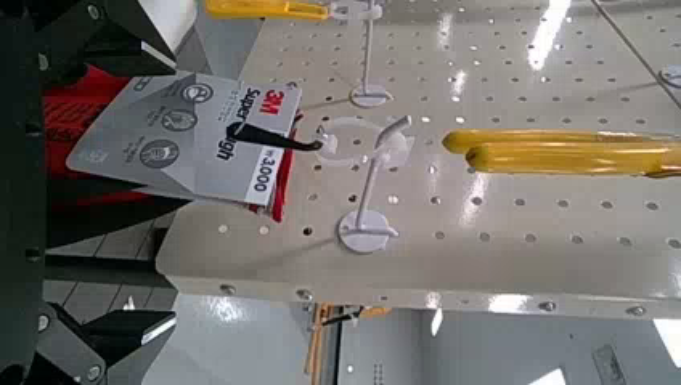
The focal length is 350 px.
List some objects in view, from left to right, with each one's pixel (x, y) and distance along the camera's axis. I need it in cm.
- white pegboard hook: [363, 230], 22.7 cm
- white pegboard hook: [365, 95], 31.9 cm
- yellow handled tool: [500, 151], 13.3 cm
- white pegboard: [585, 246], 21.7 cm

